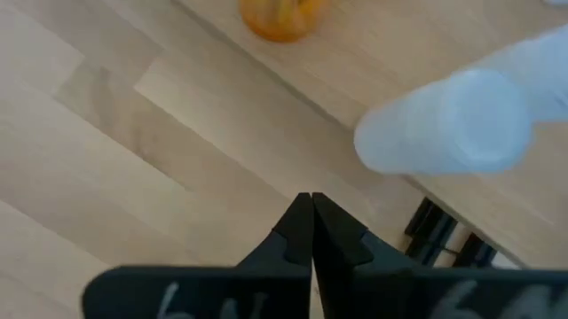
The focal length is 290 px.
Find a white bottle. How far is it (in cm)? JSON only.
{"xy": [454, 128], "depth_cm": 8.3}
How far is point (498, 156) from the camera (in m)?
0.083
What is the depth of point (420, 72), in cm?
14.4
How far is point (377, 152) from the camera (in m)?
0.122
